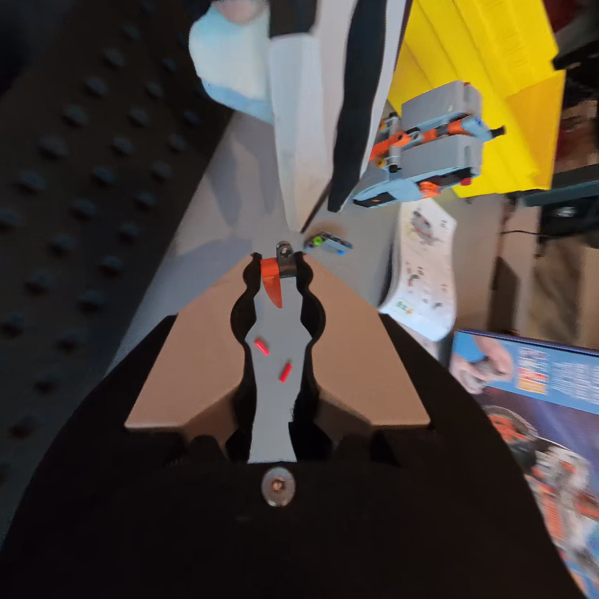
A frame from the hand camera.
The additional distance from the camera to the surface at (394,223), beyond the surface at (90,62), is 0.207 meters.
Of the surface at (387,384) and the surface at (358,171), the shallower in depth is the surface at (387,384).
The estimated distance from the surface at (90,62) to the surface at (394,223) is 0.309 meters.
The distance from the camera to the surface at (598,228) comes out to 2.128 meters.
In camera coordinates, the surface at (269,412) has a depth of 0.248 meters.
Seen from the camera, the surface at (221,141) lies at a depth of 0.215 meters.
